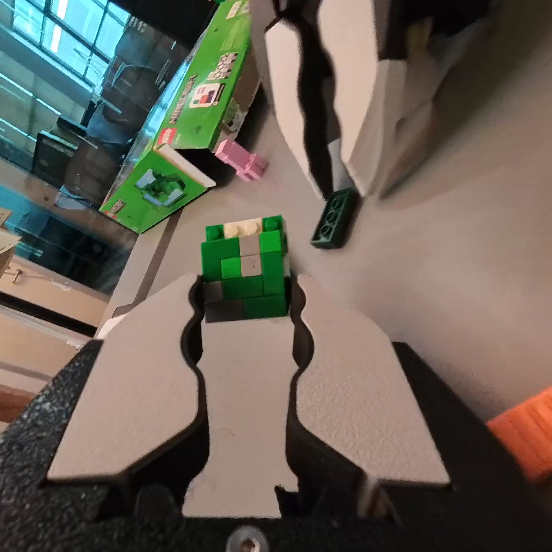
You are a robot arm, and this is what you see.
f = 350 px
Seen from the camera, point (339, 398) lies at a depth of 3.0 inches.
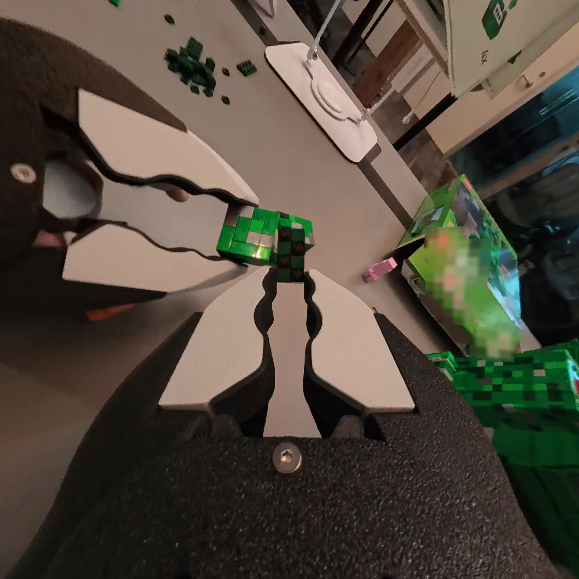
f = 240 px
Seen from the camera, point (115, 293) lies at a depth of 4.3 inches.
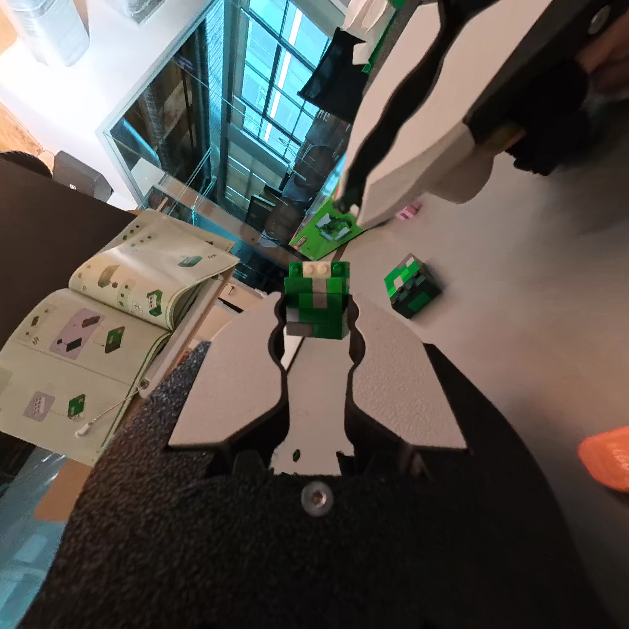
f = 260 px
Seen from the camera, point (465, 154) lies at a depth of 4.1 inches.
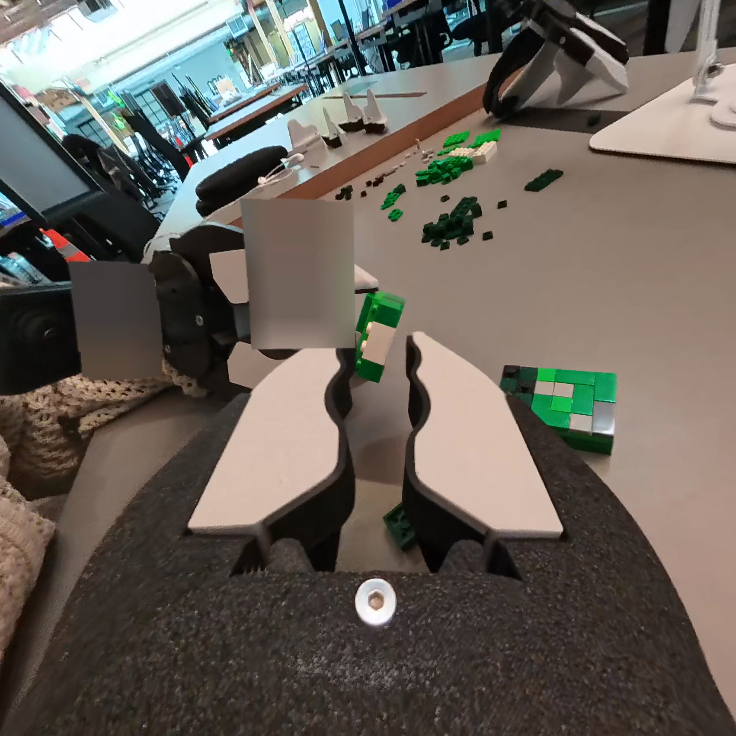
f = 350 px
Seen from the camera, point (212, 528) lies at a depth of 2.5 inches.
